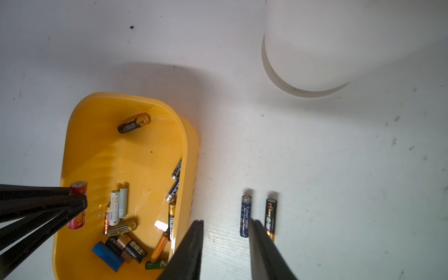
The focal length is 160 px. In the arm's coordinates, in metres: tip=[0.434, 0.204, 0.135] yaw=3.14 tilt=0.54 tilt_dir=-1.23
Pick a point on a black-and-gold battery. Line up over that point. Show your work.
Black-and-gold battery: at (271, 202)
Where the gripper would land: (241, 182)
Error right in the image ≈ 0.037 m
Error up in the image ≈ -0.020 m
Image right, in the arm's axes = (cos(yaw), sin(yaw)) = (cos(3.14), sin(3.14)) = (-1.000, 0.002)
Image up, in the arm's axes = (-sin(yaw), cos(yaw)) = (-0.002, -1.000)
Move = error right × image right + error up × image up = 0.037 × (-1.000, 0.002) + (-0.020) × (-0.002, -1.000) = (-0.037, 0.020) m
Goal = tip + move = (0.434, 0.204) + (-0.037, 0.020) = (0.397, 0.224) m
Distance to move = √((-0.037)² + 0.020²) = 0.042 m
Lined up to begin with (within 0.02 m)? 0.042 ≥ 0.02, so no
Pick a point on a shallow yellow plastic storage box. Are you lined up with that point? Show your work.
Shallow yellow plastic storage box: at (108, 158)
Where the gripper would land: (241, 182)
Error right in the image ≈ -0.209 m
Error up in the image ≈ 0.027 m
Image right, in the arm's axes = (cos(yaw), sin(yaw)) = (cos(3.14), sin(3.14)) = (-1.000, 0.002)
Image up, in the arm's axes = (-sin(yaw), cos(yaw)) = (-0.002, -1.000)
Move = error right × image right + error up × image up = -0.209 × (-1.000, 0.002) + 0.027 × (-0.002, -1.000) = (0.209, -0.027) m
Goal = tip + move = (0.434, 0.204) + (0.209, -0.027) = (0.643, 0.177) m
Distance to move = √(0.209² + (-0.027)²) = 0.211 m
Lined up (within 0.02 m)? 0.211 ≥ 0.02, so no
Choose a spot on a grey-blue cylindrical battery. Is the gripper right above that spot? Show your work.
Grey-blue cylindrical battery: at (246, 199)
Where the gripper would land: (241, 182)
Error right in the image ≈ 0.006 m
Error up in the image ≈ -0.018 m
Image right, in the arm's axes = (cos(yaw), sin(yaw)) = (cos(3.14), sin(3.14)) = (-1.000, 0.002)
Image up, in the arm's axes = (-sin(yaw), cos(yaw)) = (-0.002, -1.000)
Move = error right × image right + error up × image up = 0.006 × (-1.000, 0.002) + (-0.018) × (-0.002, -1.000) = (-0.006, 0.018) m
Goal = tip + move = (0.434, 0.204) + (-0.006, 0.018) = (0.428, 0.222) m
Distance to move = √((-0.006)² + 0.018²) = 0.019 m
Lined up (within 0.02 m)? 0.019 < 0.02, so yes
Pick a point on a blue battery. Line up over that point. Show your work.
Blue battery: at (101, 250)
Where the gripper would land: (241, 182)
Error right in the image ≈ -0.205 m
Error up in the image ≈ -0.098 m
Image right, in the arm's axes = (cos(yaw), sin(yaw)) = (cos(3.14), sin(3.14)) = (-1.000, 0.002)
Image up, in the arm's axes = (-sin(yaw), cos(yaw)) = (-0.002, -1.000)
Move = error right × image right + error up × image up = -0.205 × (-1.000, 0.002) + (-0.098) × (-0.002, -1.000) = (0.205, 0.098) m
Goal = tip + move = (0.434, 0.204) + (0.205, 0.098) = (0.639, 0.302) m
Distance to move = √(0.205² + 0.098²) = 0.227 m
Lined up to begin with (within 0.02 m)? 0.227 ≥ 0.02, so no
